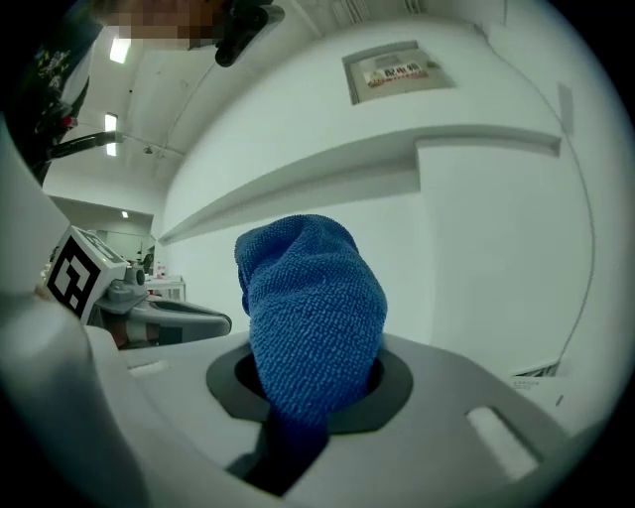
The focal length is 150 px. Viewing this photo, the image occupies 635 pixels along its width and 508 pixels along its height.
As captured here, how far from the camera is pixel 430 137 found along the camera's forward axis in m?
0.370

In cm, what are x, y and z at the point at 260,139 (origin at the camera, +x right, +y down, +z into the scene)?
(-33.5, -67.0, 74.2)

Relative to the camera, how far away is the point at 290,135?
0.619 meters

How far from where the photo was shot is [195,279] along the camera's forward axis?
1.412 meters

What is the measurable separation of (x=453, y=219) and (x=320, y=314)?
0.519 metres

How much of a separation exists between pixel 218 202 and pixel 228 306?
79.6 centimetres

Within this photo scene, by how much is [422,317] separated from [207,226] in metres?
1.794

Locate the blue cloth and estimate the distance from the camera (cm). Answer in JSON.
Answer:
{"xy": [313, 307], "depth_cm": 5.4}

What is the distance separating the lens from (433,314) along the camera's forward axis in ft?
1.200

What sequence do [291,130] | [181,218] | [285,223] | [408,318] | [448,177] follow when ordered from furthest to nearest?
[181,218] → [291,130] → [408,318] → [448,177] → [285,223]

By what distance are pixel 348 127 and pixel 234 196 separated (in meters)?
0.812

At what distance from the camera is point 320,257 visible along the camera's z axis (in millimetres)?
72

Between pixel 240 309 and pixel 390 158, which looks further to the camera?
pixel 240 309

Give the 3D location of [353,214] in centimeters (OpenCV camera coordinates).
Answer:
(15.8, -15.7, 61.9)

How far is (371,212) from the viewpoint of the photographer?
1.909ft

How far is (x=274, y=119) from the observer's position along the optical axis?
2.318 feet

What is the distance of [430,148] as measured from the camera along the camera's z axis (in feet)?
1.249

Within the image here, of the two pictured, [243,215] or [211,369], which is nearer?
[211,369]
